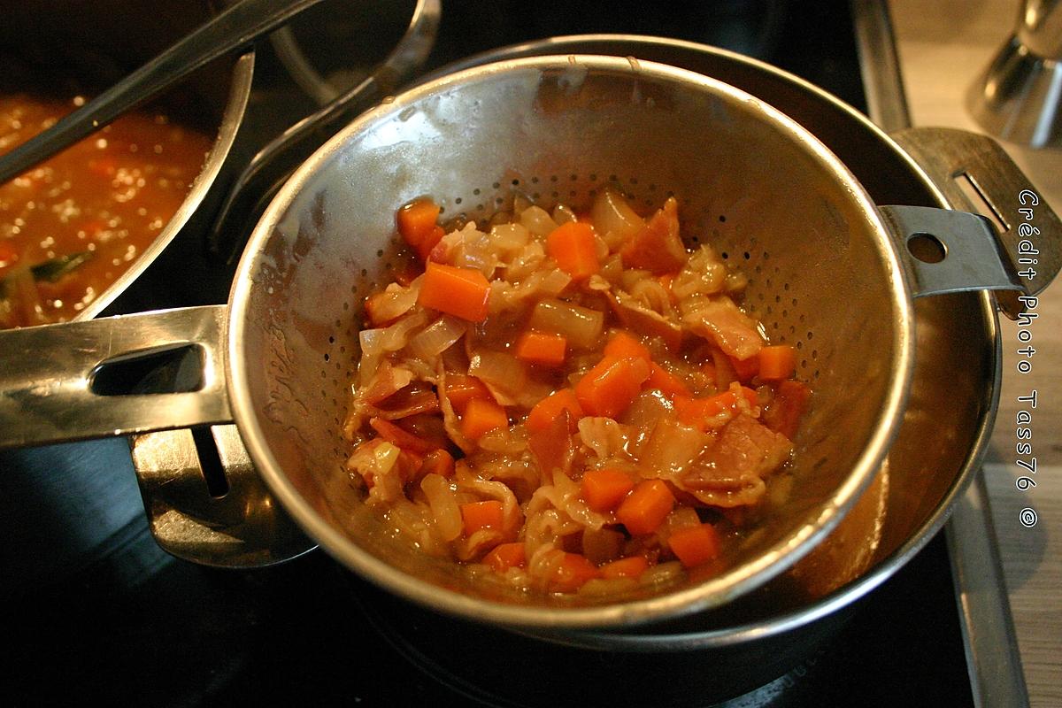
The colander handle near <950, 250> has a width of 2.4cm.
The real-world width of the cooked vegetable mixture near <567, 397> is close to 12.9cm.
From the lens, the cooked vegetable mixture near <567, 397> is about 29.5cm away.
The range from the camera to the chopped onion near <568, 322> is 30.8cm.
